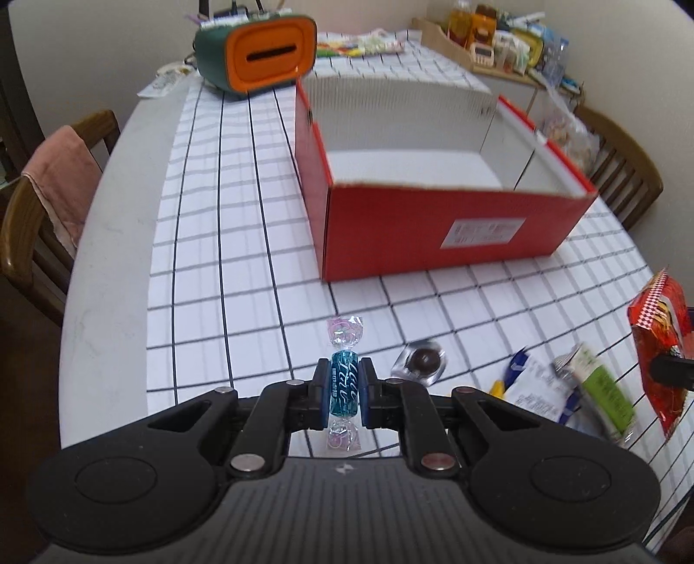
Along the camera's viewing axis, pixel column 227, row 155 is 39 cm out.
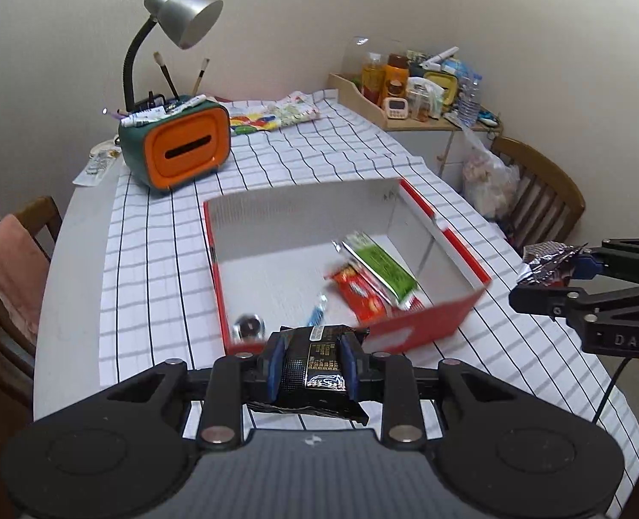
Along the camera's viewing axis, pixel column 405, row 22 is 92 cm out.
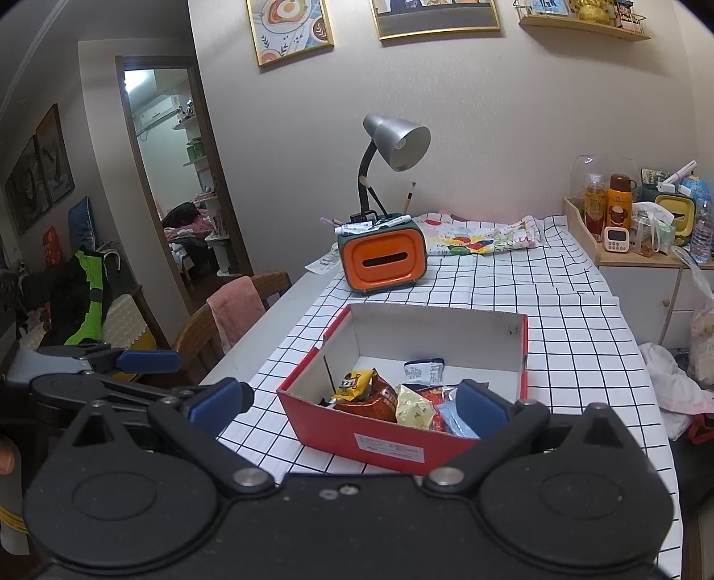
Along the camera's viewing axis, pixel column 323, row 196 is 117 cm out.
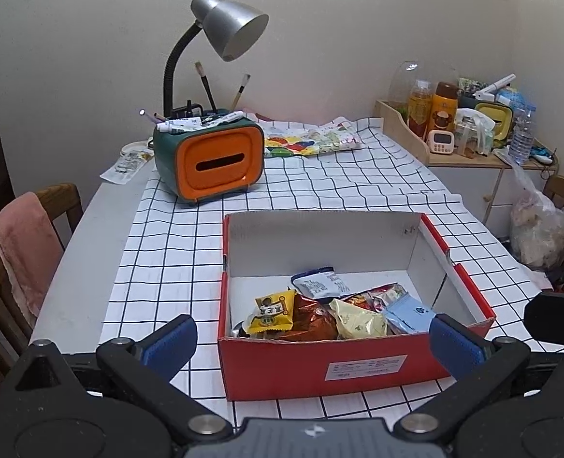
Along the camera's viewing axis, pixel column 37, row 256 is 63 cm out.
